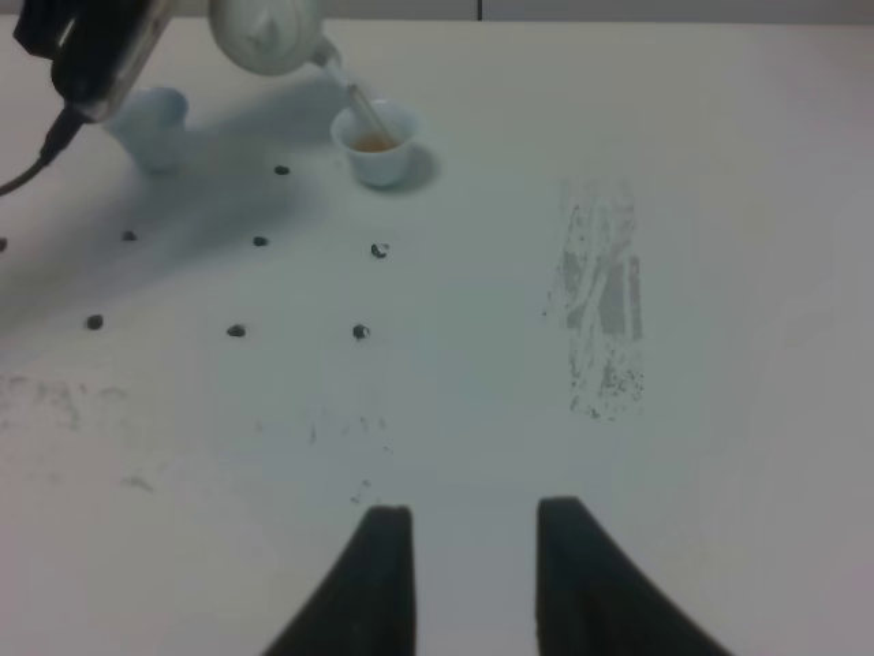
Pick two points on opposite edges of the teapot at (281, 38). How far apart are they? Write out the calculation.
Real span ≈ 6.5 cm
Opposite edges: (215, 38), (322, 38)
Apparent span = 322 - 215 = 107 px
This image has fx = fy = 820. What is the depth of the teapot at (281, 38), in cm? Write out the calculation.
Distance from the camera = focal length × real span / apparent span = 820 × 6.5 / 107 = 49.8 cm
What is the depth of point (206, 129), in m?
0.621
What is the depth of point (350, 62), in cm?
67.3
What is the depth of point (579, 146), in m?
0.584
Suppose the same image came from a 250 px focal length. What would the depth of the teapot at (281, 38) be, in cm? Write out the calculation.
Distance from the camera = focal length × real span / apparent span = 250 × 6.5 / 107 = 15.2 cm
